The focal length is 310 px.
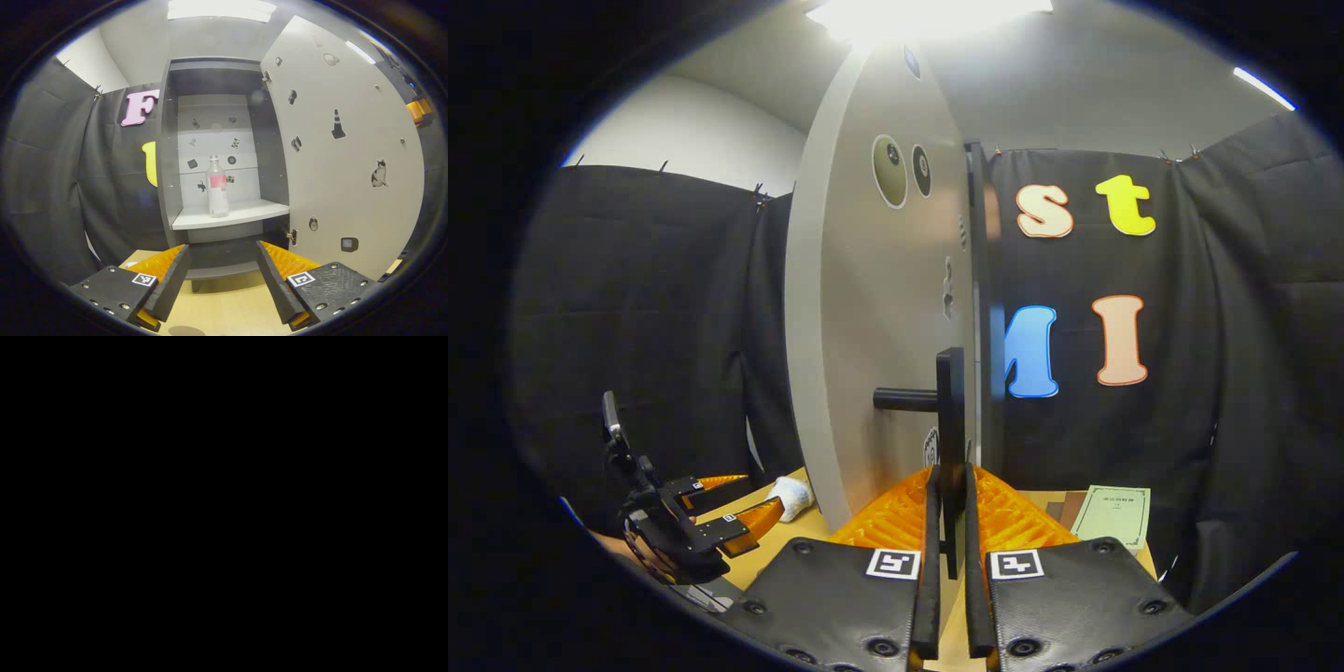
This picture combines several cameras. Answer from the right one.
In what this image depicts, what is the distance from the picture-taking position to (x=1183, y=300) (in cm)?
52.4

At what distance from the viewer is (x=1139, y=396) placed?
0.595 meters

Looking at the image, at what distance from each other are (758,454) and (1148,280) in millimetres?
1576

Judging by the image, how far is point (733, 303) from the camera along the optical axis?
115.2 centimetres

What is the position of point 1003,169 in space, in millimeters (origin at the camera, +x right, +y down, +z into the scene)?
(322, -627, 789)

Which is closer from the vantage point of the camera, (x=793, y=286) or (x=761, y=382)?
(x=793, y=286)

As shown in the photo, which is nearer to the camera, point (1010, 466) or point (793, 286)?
point (793, 286)

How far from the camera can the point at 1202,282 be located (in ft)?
1.564

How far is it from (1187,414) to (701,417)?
160.5cm

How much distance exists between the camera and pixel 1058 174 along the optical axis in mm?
712

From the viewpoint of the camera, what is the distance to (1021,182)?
76.2 cm

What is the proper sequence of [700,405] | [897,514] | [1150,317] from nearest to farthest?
1. [897,514]
2. [1150,317]
3. [700,405]

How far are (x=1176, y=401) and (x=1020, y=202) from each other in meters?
0.810

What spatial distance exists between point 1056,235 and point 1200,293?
477 mm

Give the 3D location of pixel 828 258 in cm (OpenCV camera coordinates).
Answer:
(-2.2, -2.8, 9.2)

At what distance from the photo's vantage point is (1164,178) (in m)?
0.533

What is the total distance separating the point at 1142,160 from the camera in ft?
1.858

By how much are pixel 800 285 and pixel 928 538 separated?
96 millimetres

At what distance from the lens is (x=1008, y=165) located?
2.568 feet

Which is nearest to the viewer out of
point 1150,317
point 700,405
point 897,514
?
point 897,514

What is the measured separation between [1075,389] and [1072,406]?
58mm

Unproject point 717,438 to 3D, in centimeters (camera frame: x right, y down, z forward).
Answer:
(-72.1, 43.8, 96.0)

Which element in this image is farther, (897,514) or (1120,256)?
(1120,256)
